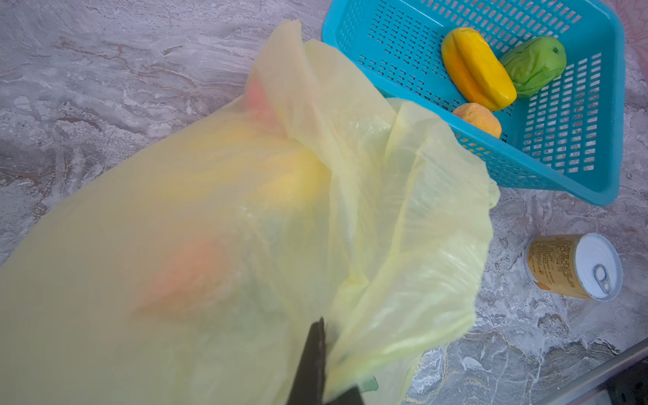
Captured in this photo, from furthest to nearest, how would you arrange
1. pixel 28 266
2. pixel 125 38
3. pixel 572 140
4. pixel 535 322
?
pixel 535 322 → pixel 572 140 → pixel 125 38 → pixel 28 266

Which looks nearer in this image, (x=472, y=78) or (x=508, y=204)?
(x=472, y=78)

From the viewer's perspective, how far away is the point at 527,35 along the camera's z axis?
360 millimetres

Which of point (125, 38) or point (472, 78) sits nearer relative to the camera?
point (125, 38)

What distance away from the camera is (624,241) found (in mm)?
409

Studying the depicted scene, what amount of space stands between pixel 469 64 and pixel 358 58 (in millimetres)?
150

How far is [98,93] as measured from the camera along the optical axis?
265mm

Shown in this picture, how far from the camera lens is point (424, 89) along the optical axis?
355 millimetres

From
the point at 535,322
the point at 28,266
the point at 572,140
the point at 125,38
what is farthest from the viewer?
the point at 535,322

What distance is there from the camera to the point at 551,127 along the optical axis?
345 mm

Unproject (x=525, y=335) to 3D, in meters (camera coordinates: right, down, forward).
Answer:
(0.268, 0.165, 0.342)

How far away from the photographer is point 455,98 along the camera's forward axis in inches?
14.40

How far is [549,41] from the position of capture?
0.329 metres

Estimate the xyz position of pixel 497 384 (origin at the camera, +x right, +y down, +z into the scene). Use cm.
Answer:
(21.6, 21.1, 32.4)

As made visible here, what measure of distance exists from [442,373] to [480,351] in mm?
59

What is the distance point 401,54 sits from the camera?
1.166ft

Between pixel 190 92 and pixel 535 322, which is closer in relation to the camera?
pixel 190 92

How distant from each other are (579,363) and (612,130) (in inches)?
11.60

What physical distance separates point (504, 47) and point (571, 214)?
0.266m

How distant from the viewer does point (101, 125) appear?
0.859ft

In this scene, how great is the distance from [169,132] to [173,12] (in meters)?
0.143

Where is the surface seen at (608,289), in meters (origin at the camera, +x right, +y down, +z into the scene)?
(0.343, 0.098, 0.307)

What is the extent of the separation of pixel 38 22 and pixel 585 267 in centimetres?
66.5
